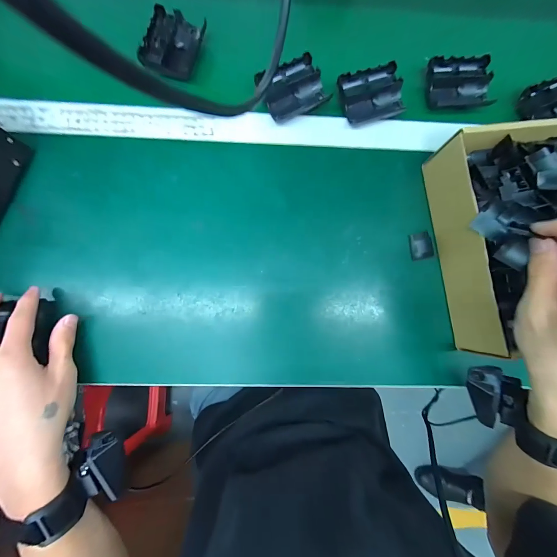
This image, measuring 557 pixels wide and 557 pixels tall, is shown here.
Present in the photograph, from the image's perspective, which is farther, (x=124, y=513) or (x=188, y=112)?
(x=124, y=513)

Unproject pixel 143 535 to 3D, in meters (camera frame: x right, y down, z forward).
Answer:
(-0.281, 0.536, 0.571)

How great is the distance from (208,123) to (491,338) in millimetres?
400

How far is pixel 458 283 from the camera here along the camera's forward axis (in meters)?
0.311

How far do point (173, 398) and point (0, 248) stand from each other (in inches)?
30.61

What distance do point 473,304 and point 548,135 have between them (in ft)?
0.706

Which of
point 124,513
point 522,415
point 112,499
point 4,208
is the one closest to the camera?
point 522,415

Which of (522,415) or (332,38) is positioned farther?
(332,38)

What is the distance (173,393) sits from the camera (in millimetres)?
955

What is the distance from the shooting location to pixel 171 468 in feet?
2.223

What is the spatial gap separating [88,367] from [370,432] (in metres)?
0.383

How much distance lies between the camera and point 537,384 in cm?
21.9

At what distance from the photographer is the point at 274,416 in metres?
0.410

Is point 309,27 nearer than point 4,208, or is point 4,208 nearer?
point 4,208

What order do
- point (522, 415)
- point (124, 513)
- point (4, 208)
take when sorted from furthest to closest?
point (124, 513), point (4, 208), point (522, 415)

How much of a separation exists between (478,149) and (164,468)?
876mm

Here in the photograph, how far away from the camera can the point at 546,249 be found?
21.0 centimetres

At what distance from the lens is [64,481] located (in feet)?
0.821

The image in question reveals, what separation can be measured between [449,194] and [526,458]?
0.268 metres

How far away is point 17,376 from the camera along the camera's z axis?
23.7cm

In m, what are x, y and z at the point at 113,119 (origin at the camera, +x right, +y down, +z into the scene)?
(-0.207, -0.199, 0.342)

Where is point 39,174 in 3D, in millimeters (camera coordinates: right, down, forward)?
(-283, -123, 324)

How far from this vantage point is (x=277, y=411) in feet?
1.362
